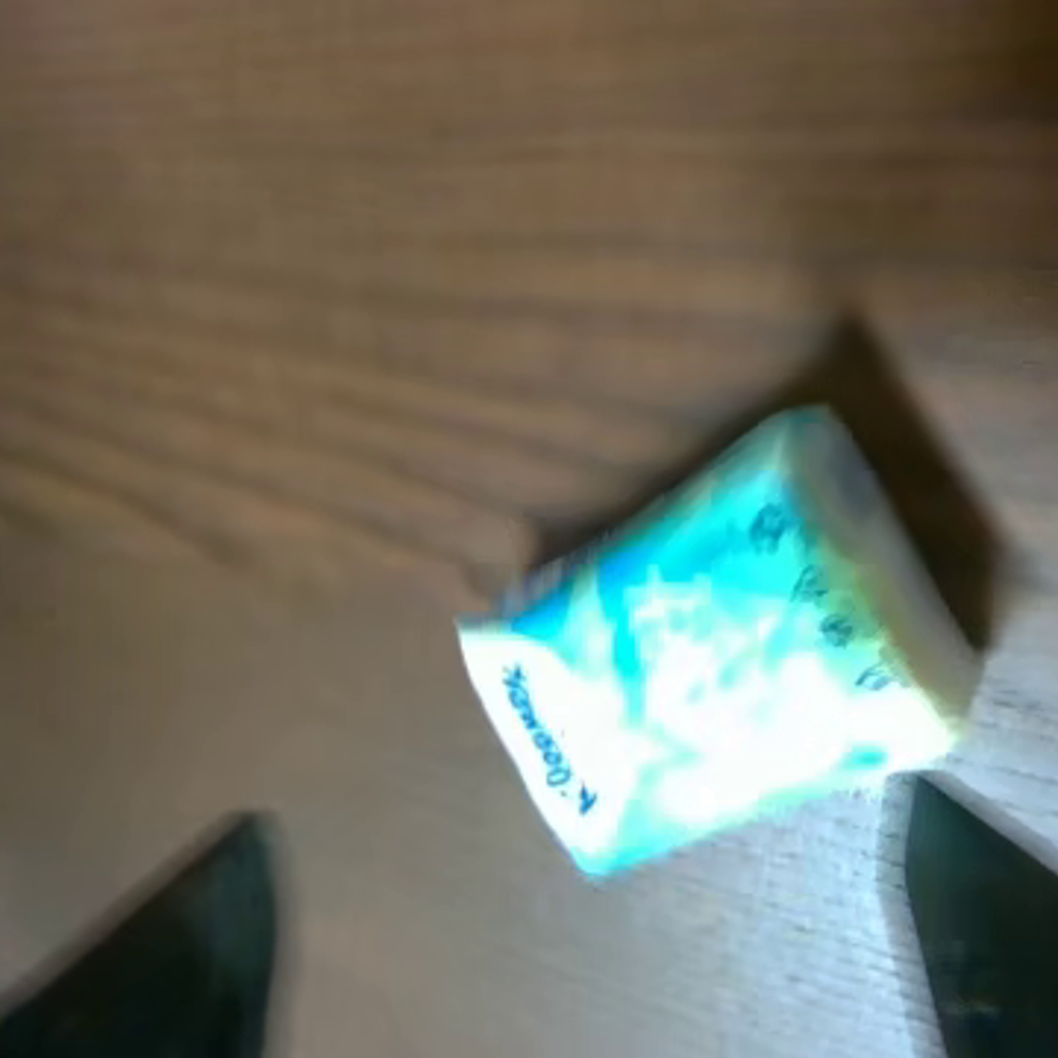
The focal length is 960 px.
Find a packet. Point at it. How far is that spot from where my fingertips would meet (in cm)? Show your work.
Where the fingertips would meet: at (559, 874), depth ~ 9.5 cm
Packet: at (724, 665), depth ~ 13.7 cm
Ahead = object depth - fingertip depth = 13.7 - 9.5 = 4.2 cm
Right of the fingertips ~ 2.3 cm
Down from the fingertips ~ -1.5 cm
Straight-line distance = sqrt(ahead**2 + right**2 + down**2) = sqrt(4.2**2 + 2.3**2 + (-1.5)**2) = 5.0 cm
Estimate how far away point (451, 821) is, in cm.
22.0
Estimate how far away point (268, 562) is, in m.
0.230
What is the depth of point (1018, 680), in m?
0.150
